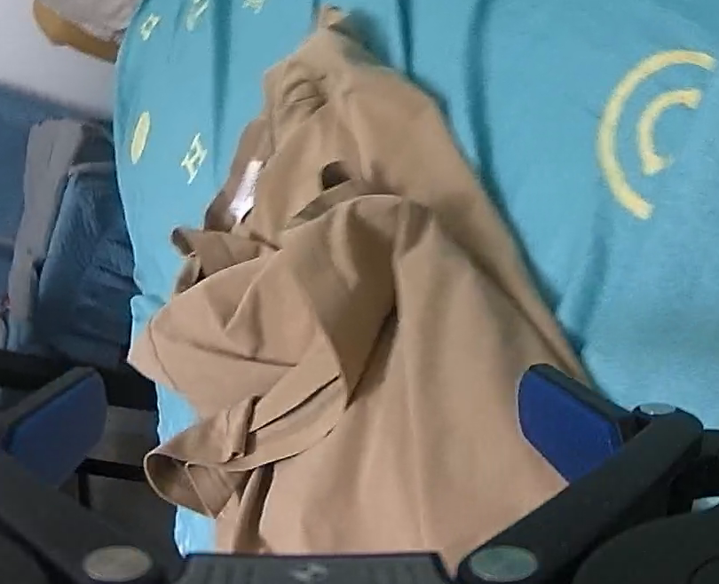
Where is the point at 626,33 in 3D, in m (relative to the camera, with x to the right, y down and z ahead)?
(0.125, -0.115, 0.270)

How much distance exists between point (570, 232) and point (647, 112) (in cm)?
6.1

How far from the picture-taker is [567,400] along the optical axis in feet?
0.390

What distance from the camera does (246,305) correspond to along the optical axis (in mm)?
397

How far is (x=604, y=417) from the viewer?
4.18 inches

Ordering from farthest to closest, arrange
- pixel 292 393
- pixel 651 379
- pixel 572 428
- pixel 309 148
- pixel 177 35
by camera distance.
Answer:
pixel 177 35 → pixel 309 148 → pixel 292 393 → pixel 651 379 → pixel 572 428

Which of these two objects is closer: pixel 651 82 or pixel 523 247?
pixel 651 82

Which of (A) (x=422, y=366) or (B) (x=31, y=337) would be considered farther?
(B) (x=31, y=337)

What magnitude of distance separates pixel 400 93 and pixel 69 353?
109.1cm

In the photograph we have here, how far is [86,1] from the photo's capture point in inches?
38.61

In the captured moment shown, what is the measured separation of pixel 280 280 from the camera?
38.8 centimetres

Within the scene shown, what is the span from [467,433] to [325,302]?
0.084 metres

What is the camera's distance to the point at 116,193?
1103mm

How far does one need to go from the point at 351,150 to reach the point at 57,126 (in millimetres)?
1058

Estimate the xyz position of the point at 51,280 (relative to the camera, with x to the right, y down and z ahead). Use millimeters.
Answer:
(-560, -13, 1117)

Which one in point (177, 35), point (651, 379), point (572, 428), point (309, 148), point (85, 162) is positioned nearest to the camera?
point (572, 428)

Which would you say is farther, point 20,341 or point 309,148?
point 20,341

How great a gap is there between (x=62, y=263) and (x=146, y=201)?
0.454 m

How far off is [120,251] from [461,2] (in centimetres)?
95.2

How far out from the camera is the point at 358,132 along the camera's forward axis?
38.0cm

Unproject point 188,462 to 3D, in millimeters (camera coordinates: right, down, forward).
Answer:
(-102, 105, 384)

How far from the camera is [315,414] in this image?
1.143ft

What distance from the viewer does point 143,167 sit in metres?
0.786
